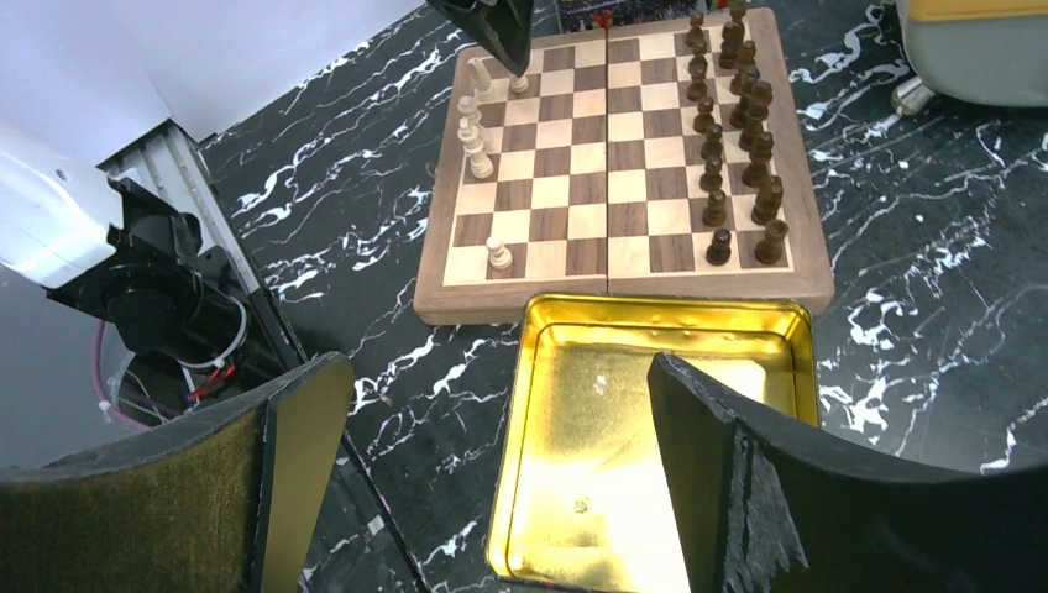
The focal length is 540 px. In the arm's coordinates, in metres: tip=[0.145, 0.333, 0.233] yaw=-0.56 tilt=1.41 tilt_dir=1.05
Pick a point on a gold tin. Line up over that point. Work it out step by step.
Gold tin: pixel (583, 530)
Where the gripper would land: (591, 501)
Error right in the image ≈ -0.005 m
Error up in the image ≈ -0.016 m
Image right, in the arm's axes = (cos(yaw), sin(yaw)) = (cos(-0.56), sin(-0.56)) = (0.847, -0.531)
Image up, in the arm's axes = (-sin(yaw), cos(yaw)) = (0.531, 0.847)
Move = error right × image right + error up × image up = -0.005 × (0.847, -0.531) + (-0.016) × (0.531, 0.847) = (-0.013, -0.011) m
Target = tip + move = (0.145, 0.333) + (-0.013, -0.011) = (0.132, 0.322) m
Distance to move = √((-0.013)² + (-0.011)²) = 0.017 m
Already lined up (within 0.02 m)? 0.017 < 0.02, so yes
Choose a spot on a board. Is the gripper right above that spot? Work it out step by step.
Board: pixel (587, 200)
Where the gripper would land: (591, 501)
Error right in the image ≈ 0.017 m
Error up in the image ≈ 0.211 m
Image right, in the arm's axes = (cos(yaw), sin(yaw)) = (cos(-0.56), sin(-0.56)) = (0.847, -0.531)
Image up, in the arm's axes = (-sin(yaw), cos(yaw)) = (0.531, 0.847)
Move = error right × image right + error up × image up = 0.017 × (0.847, -0.531) + 0.211 × (0.531, 0.847) = (0.126, 0.170) m
Target = tip + move = (0.145, 0.333) + (0.126, 0.170) = (0.271, 0.503) m
Distance to move = √(0.126² + 0.170²) = 0.212 m
Lined up (within 0.02 m)? 0.212 ≥ 0.02, so no
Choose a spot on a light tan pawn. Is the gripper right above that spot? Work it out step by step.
Light tan pawn: pixel (482, 167)
Where the gripper would land: (591, 501)
Error right in the image ≈ -0.063 m
Error up in the image ≈ 0.253 m
Image right, in the arm's axes = (cos(yaw), sin(yaw)) = (cos(-0.56), sin(-0.56)) = (0.847, -0.531)
Image up, in the arm's axes = (-sin(yaw), cos(yaw)) = (0.531, 0.847)
Move = error right × image right + error up × image up = -0.063 × (0.847, -0.531) + 0.253 × (0.531, 0.847) = (0.081, 0.248) m
Target = tip + move = (0.145, 0.333) + (0.081, 0.248) = (0.226, 0.581) m
Distance to move = √(0.081² + 0.248²) = 0.261 m
Lined up (within 0.02 m)? 0.261 ≥ 0.02, so no
